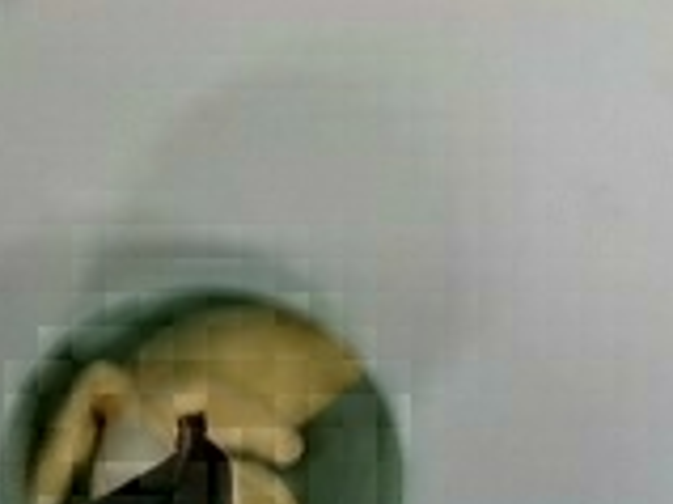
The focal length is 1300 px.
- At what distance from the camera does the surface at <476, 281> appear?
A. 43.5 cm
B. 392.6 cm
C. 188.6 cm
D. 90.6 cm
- A
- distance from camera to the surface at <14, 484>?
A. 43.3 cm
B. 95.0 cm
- A
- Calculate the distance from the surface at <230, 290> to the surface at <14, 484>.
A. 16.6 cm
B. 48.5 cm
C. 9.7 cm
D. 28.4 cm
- C
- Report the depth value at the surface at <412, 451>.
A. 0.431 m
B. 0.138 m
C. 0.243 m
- A
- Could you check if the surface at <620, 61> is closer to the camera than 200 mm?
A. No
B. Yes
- A
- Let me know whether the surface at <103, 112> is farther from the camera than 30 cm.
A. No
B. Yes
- B
